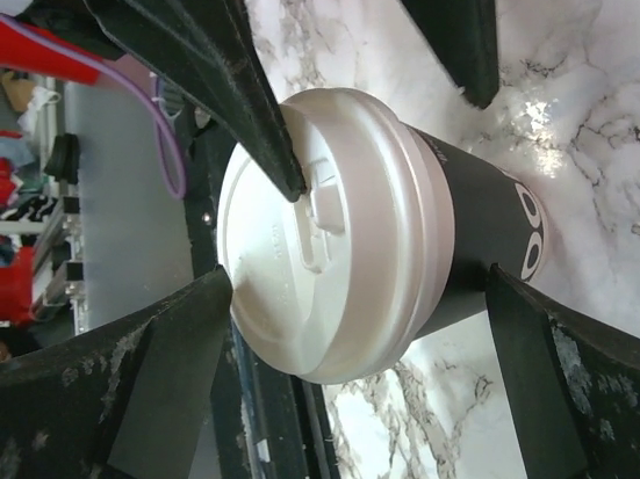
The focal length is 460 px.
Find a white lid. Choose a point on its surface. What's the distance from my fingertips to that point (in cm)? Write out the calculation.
Where the fingertips would meet: pixel (356, 284), depth ≈ 14.9 cm
White lid: pixel (339, 273), depth ≈ 11.3 cm
Forward = object depth - fingertip depth = 11.3 - 14.9 = -3.6 cm
Right of the fingertips ≈ -0.3 cm
Down from the fingertips ≈ -0.7 cm
Total distance = √(forward² + right² + down²) = √((-3.6)² + (-0.3)² + (-0.7)²) = 3.7 cm
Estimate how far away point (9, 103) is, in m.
2.007
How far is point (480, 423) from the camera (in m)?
0.220
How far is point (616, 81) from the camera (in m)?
0.184
